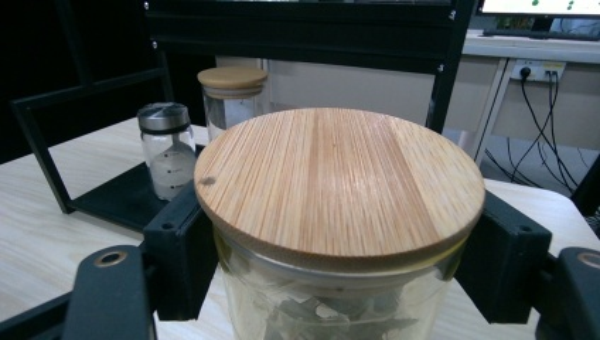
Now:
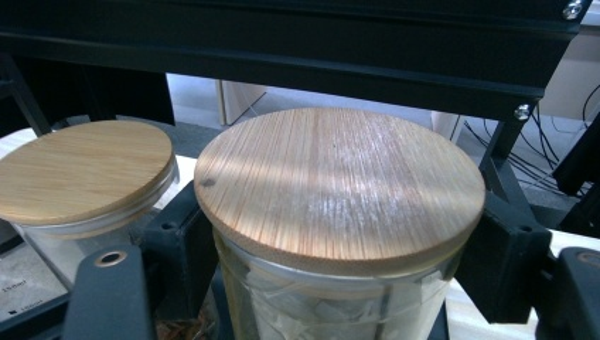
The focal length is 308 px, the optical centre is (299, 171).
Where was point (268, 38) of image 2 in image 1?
[310, 35]
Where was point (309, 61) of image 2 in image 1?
[331, 47]
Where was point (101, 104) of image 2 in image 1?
hidden
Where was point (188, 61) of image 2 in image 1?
[267, 50]
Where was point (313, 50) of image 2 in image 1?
[333, 40]
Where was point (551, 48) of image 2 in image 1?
[447, 33]
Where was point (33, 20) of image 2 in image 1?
[187, 32]
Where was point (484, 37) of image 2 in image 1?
[415, 29]
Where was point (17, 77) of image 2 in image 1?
[165, 66]
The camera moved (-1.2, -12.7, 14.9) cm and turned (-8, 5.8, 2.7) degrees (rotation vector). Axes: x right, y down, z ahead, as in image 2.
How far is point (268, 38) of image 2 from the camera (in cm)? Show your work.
Same point in image 1: (310, 35)
Lens distortion: small
With the camera's turn undone = (310, 35) rotated by (8, -5.8, -2.7) degrees = (270, -20)
Disparity in y = -20 - 38 = -58 px
Pixels from centre = -20 - 171 = -191 px
Depth = (focal length × move down - pixels from centre × move ahead) / disparity = (308 × (-12.7) - (-191) × 14.9) / (-58) = (-3911.6 - (-2845.9)) / (-58) = -1065.7 / (-58) = 18.4 cm
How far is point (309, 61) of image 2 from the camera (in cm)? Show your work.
Same point in image 1: (331, 47)
Lens distortion: small
With the camera's turn undone = (331, 47) rotated by (8, -5.8, -2.7) degrees = (294, -6)
Disparity in y = -6 - 61 = -67 px
Pixels from centre = -6 - 171 = -177 px
Depth = (focal length × move down - pixels from centre × move ahead) / disparity = (308 × (-12.7) - (-177) × 14.9) / (-67) = (-3911.6 - (-2637.3)) / (-67) = -1274.3 / (-67) = 19.0 cm
